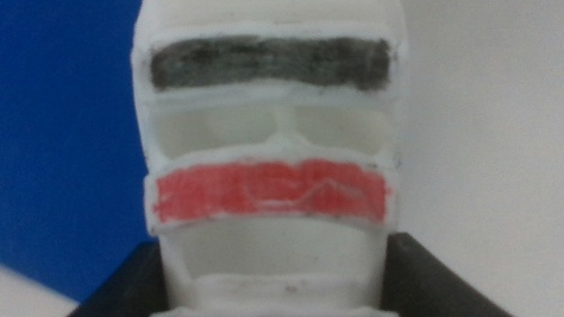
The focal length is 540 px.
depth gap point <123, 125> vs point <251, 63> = 2.8 inches
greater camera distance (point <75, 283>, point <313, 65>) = point <75, 283>
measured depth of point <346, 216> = 3.6 inches
